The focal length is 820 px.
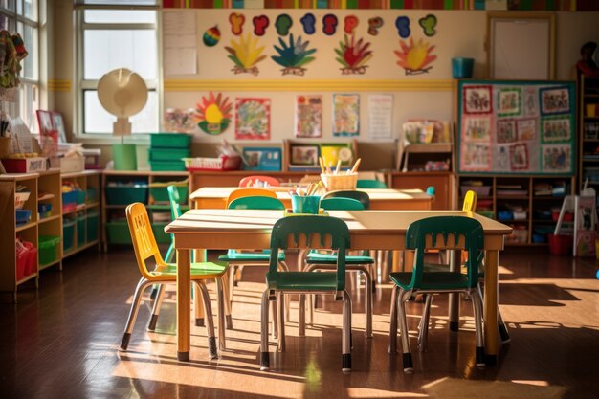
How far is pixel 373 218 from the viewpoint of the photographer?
4.59 meters

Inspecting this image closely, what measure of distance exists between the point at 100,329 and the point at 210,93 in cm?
444

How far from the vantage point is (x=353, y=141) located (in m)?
8.86

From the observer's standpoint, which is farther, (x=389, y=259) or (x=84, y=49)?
(x=84, y=49)

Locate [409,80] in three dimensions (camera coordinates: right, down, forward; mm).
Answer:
(1198, -1298, 8945)

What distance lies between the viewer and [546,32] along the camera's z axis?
8.92 metres

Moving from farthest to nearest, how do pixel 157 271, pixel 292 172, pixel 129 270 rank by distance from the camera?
pixel 292 172 > pixel 129 270 > pixel 157 271

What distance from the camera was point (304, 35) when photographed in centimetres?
891

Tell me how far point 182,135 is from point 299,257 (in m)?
3.66

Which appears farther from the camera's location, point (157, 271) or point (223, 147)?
point (223, 147)

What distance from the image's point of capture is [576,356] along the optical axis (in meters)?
4.40

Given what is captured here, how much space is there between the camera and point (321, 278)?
4.21 m

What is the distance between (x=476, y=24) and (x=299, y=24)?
1.92 meters

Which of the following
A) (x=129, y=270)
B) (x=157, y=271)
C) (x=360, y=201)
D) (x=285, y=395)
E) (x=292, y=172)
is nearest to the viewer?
(x=285, y=395)

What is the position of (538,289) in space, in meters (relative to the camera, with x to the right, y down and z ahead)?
(1.88, 0.71, 6.44)

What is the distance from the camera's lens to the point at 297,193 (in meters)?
4.68

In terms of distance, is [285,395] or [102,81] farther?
[102,81]

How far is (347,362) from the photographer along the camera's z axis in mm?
4082

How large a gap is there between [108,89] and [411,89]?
3256mm

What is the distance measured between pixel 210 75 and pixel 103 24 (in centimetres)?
136

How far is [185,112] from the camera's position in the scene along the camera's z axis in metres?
8.96

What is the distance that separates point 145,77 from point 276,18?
1.60 meters

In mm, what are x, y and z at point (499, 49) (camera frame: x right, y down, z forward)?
(2191, -1642, 8938)
